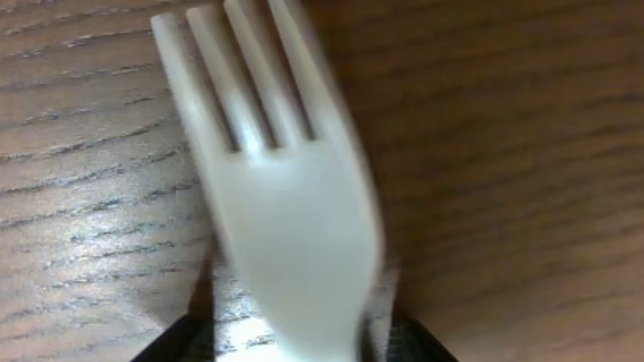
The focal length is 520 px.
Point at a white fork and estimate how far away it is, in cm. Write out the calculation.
Pixel: (288, 188)
Edge pixels: (224, 249), (376, 200)
Apparent span = sqrt((376 - 224)**2 + (249 - 200)**2) = 160 px
True span ~ 2.6 cm
Depth = focal length * true span / apparent span = 520 * 2.6 / 160 = 8.4 cm
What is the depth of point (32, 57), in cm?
7.9
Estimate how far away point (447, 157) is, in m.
0.08
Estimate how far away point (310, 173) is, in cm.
7.9
